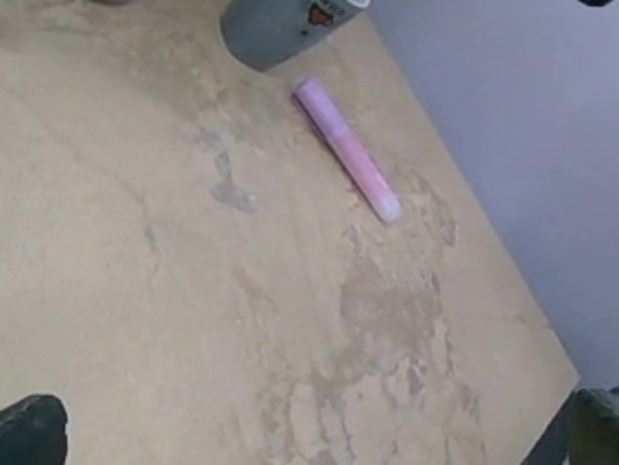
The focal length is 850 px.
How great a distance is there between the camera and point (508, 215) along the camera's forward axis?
820 mm

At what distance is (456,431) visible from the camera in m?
0.56

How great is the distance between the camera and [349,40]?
2.469 ft

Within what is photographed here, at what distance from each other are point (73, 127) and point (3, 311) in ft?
0.39

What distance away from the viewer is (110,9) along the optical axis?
50.2cm

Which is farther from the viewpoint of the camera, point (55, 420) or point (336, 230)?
point (336, 230)

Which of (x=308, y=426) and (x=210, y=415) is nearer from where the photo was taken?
(x=210, y=415)

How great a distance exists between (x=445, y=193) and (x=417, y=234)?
98 millimetres

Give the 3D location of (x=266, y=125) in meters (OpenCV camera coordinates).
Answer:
(-0.027, -0.070, 0.569)

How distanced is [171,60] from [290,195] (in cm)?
11.0

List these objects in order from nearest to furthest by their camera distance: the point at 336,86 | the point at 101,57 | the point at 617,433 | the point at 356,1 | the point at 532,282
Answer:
the point at 617,433
the point at 101,57
the point at 356,1
the point at 336,86
the point at 532,282

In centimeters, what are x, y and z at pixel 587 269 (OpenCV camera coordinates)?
(26.4, 3.5, 79.0)

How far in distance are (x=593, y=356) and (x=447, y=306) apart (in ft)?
0.79

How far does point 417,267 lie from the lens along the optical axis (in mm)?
631

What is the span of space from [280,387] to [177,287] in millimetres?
76

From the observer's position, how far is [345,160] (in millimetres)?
613

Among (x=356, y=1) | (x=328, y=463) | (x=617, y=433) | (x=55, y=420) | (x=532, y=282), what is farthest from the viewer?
(x=532, y=282)

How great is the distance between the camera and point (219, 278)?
45.2cm

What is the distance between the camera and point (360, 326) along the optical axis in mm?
533

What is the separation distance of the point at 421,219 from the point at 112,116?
0.30 m

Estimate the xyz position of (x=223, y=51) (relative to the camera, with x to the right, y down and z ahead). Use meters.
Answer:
(-0.056, -0.120, 0.575)

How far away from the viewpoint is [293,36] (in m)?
0.56

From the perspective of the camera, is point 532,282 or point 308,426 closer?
point 308,426
